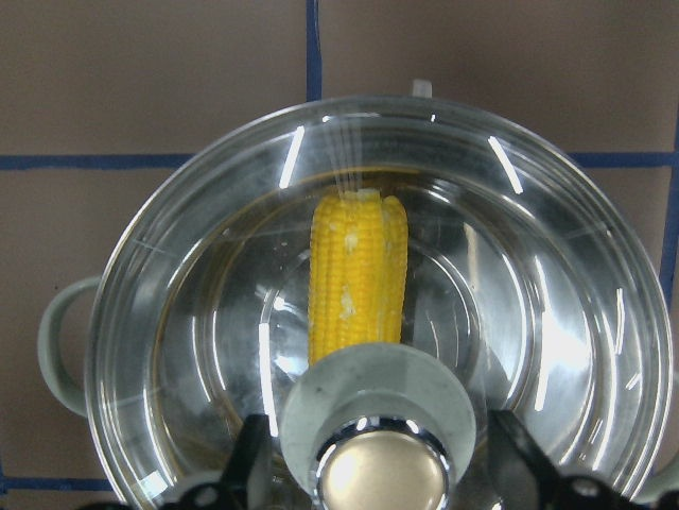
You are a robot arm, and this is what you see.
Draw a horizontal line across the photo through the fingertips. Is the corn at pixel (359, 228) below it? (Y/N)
N
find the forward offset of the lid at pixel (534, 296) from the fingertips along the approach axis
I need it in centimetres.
13 cm
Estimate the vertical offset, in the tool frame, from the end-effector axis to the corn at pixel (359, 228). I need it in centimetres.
up 6 cm
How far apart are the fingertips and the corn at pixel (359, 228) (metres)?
0.11 m
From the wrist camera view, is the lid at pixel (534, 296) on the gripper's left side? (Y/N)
N
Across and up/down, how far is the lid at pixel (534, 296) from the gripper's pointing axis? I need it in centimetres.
right 10 cm; up 2 cm
